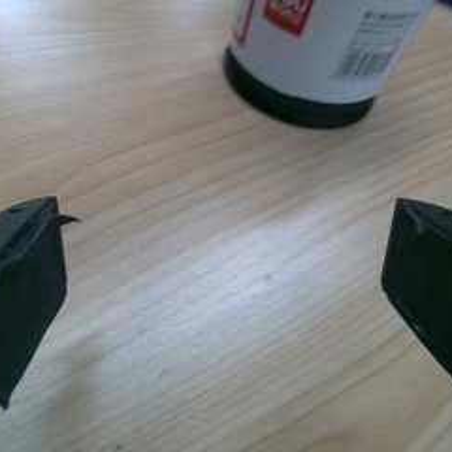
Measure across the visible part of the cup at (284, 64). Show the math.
Actual size ≈ 7.9 cm
Endpoints: (223, 64), (392, 64)
Apparent size = 392 - 223 = 169 px
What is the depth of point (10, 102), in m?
0.179
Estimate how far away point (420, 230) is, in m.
0.086
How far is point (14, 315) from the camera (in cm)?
7.4
